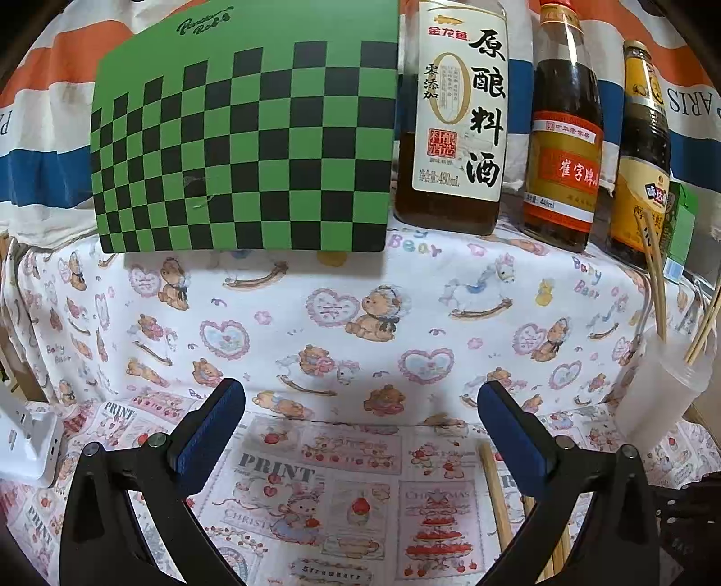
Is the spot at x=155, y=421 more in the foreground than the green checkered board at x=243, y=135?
no
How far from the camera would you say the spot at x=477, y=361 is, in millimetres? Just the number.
174
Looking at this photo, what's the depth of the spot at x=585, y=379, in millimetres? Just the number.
186
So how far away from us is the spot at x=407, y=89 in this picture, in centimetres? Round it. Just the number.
13
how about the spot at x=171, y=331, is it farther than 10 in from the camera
no
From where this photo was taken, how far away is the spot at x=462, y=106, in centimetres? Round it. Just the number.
13
